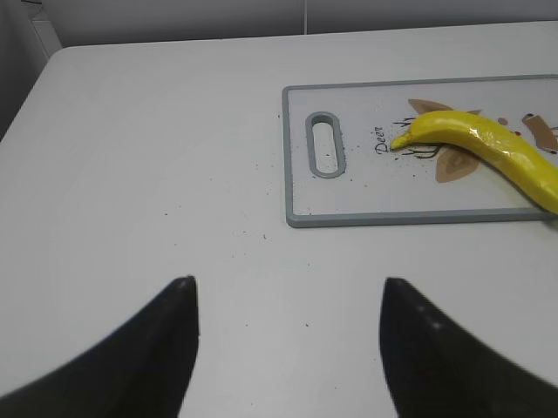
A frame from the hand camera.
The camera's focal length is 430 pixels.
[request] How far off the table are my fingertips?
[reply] To bring its tips level with the table, the hand must descend 228 mm.
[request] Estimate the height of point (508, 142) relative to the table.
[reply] Point (508, 142) is 35 mm above the table.
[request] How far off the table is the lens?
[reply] The lens's height over the table is 340 mm.
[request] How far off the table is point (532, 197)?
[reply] Point (532, 197) is 15 mm above the table.
